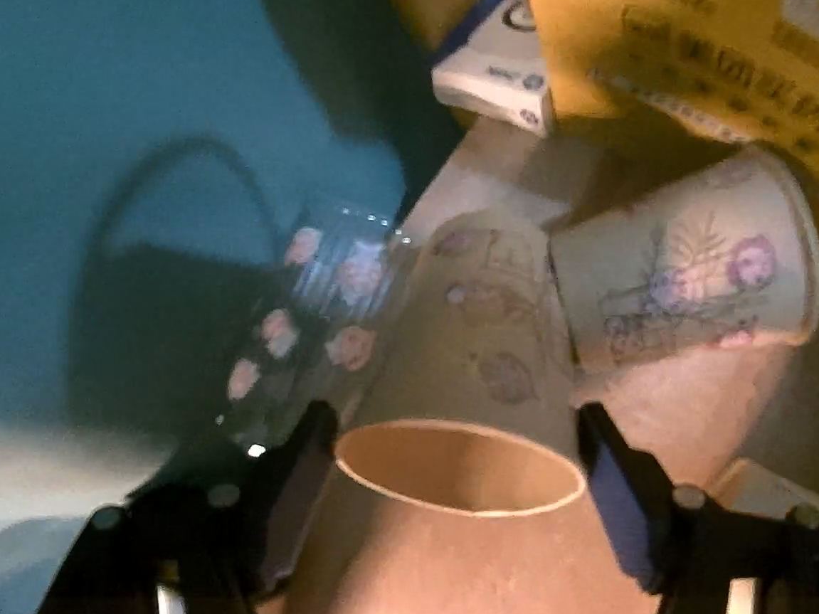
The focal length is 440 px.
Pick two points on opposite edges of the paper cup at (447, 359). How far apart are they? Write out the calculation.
Real size ≈ 8.8 cm
Endpoints: (433, 235), (466, 513)
Size in pixels = √((466 − 433)² + (513 − 235)²) = 280 px
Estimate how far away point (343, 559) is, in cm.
16.2
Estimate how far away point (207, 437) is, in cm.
13.5
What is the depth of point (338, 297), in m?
0.135
